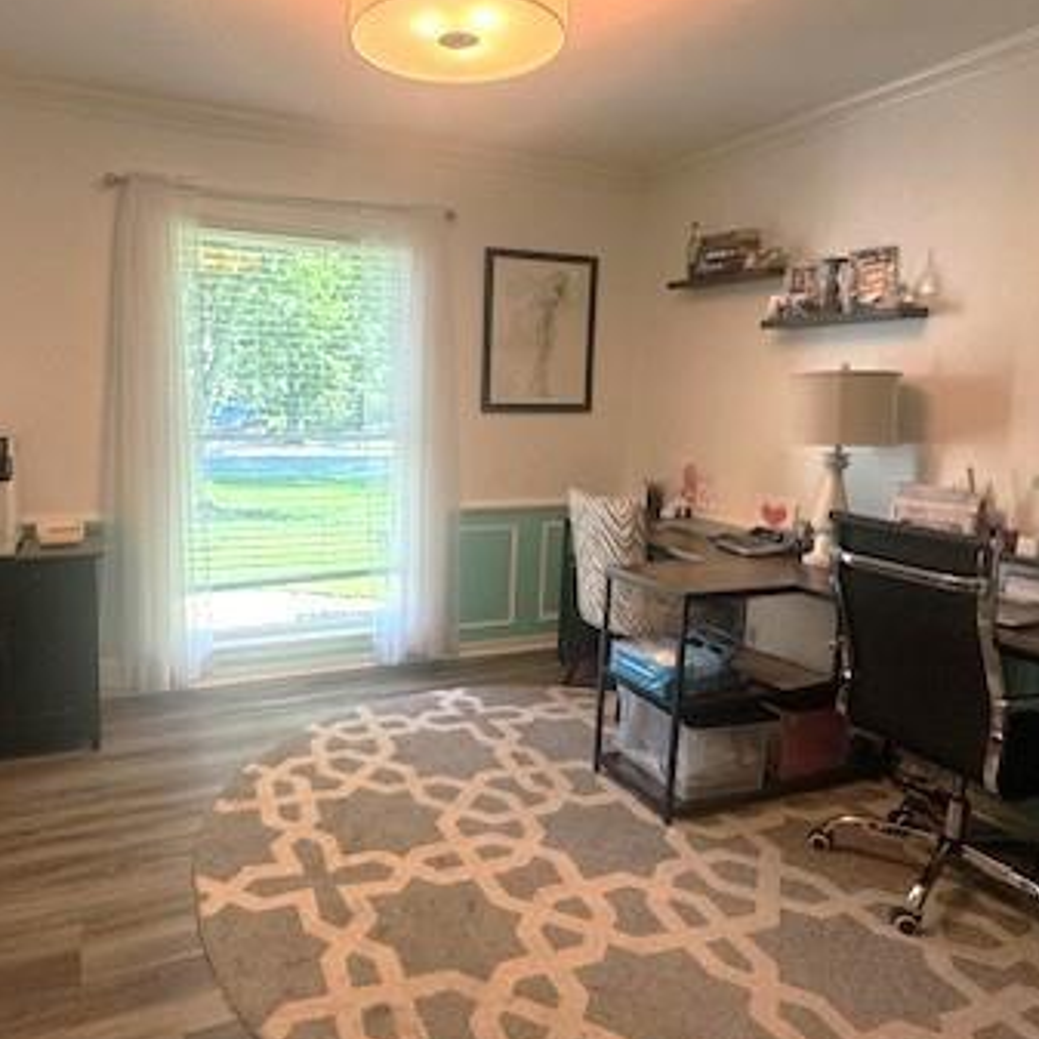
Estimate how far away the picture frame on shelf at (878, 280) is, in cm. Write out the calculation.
Opposite edges: (876, 246), (876, 307)
Real span ≈ 22.9 cm
Apparent span = 307 - 246 = 61 px
Focal length ≈ 830 px
Distance = focal length * real span / apparent span = 830 * 22.9 / 61 = 311.6 cm
